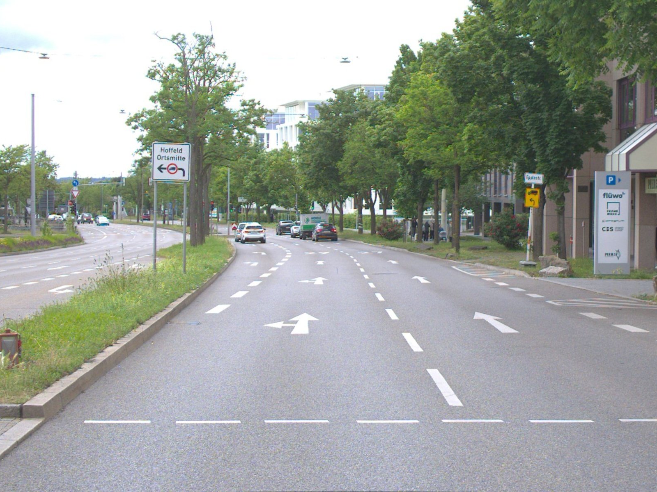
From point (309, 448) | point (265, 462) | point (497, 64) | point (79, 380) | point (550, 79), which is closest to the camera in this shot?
point (265, 462)

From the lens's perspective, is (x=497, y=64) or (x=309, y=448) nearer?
(x=309, y=448)

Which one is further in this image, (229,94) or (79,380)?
(229,94)

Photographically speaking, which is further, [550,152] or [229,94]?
[229,94]

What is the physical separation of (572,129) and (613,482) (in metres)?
38.0

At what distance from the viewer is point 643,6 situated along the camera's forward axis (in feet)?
76.6

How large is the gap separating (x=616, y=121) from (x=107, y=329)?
121 ft

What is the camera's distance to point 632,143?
1925 inches

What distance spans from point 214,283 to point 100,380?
23481mm

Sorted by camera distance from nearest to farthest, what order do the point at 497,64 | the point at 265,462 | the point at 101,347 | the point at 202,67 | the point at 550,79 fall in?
1. the point at 265,462
2. the point at 101,347
3. the point at 550,79
4. the point at 497,64
5. the point at 202,67

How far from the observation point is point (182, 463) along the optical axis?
8835 mm

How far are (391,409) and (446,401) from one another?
74 cm

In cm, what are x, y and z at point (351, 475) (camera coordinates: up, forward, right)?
(-138, 853, 14)

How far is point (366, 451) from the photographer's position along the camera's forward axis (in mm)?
9521

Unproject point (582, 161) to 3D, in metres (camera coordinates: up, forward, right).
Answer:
(2.76, 46.29, 8.37)

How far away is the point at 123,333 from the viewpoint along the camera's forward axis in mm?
17443

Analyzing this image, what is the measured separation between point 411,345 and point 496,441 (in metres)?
8.29

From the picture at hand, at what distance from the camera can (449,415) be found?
11424 mm

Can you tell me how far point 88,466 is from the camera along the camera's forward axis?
28.9 feet

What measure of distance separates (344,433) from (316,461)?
127 centimetres

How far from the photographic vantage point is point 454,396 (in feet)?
41.8

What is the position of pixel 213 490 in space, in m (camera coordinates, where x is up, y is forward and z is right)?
(-1.42, 8.23, -0.67)

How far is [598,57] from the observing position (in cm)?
2673
